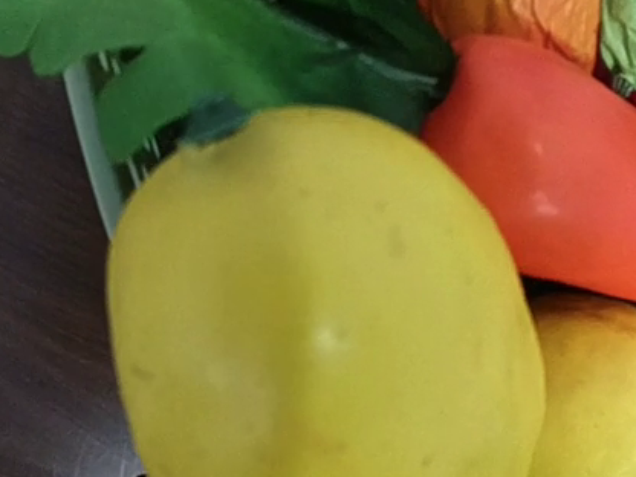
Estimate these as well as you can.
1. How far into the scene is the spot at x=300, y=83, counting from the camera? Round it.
7 centimetres from the camera.
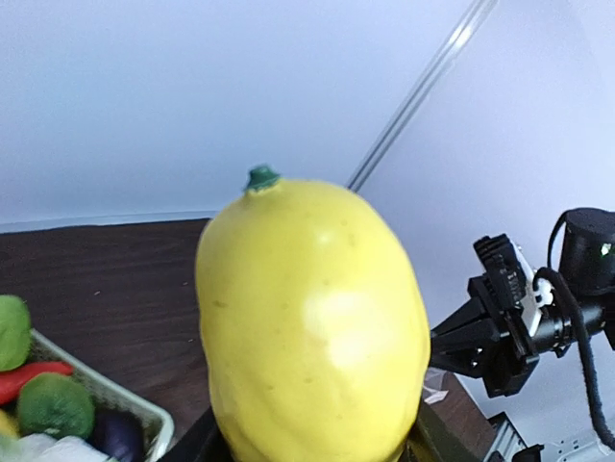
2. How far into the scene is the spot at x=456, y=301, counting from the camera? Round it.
70 centimetres from the camera.
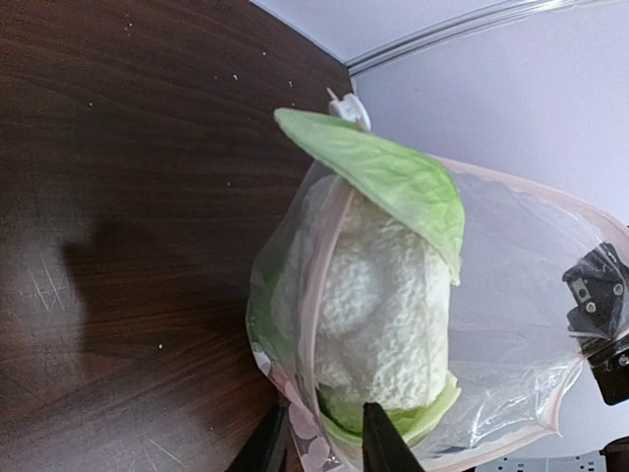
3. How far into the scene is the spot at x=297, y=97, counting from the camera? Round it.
44 centimetres from the camera.
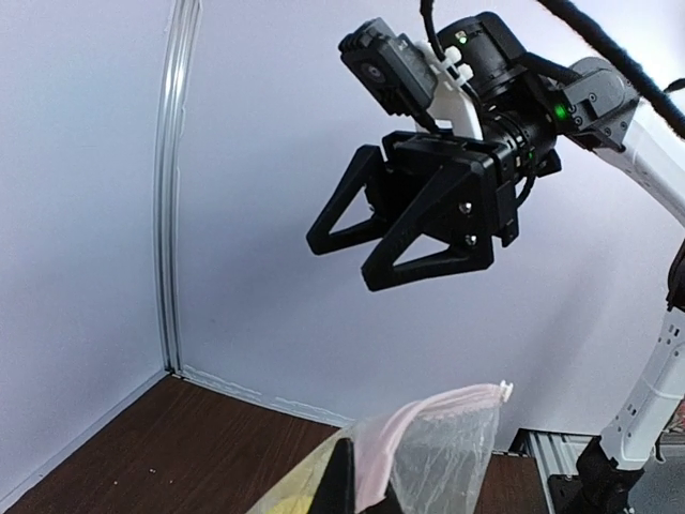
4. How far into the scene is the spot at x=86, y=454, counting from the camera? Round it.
39 centimetres from the camera.
